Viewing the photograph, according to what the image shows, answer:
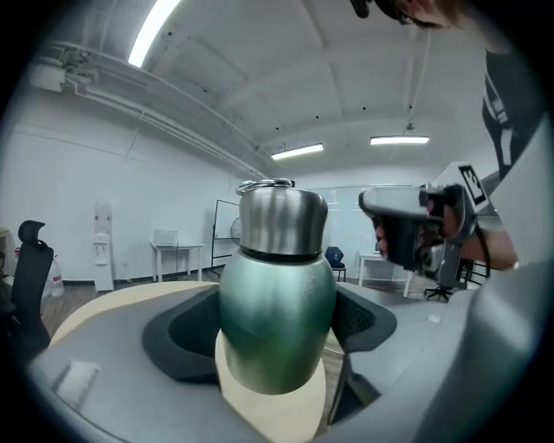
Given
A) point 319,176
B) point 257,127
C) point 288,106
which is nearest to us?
point 288,106

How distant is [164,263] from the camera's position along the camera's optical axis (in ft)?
6.452

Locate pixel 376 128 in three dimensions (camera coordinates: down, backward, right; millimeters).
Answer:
(-2226, -2290, 2420)

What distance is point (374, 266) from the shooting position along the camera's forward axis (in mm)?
2701

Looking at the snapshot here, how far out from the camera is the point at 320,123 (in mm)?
2530

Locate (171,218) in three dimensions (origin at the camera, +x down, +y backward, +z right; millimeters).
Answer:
(-38, -2118, -2018)

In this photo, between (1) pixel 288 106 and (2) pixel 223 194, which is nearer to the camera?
(1) pixel 288 106

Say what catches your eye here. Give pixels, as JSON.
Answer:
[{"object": "steel lid", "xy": [282, 216]}]

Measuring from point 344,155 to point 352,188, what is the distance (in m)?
1.038

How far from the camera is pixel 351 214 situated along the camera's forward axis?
10.238 ft

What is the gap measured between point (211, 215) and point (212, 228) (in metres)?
0.336

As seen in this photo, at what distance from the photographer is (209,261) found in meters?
2.871

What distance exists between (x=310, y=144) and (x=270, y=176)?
5.650ft

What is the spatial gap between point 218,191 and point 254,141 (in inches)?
58.81

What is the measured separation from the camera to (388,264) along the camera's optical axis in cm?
254.3

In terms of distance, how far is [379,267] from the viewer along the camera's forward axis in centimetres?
263.7

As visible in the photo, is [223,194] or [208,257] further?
[223,194]

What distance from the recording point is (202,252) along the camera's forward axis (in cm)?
221.6
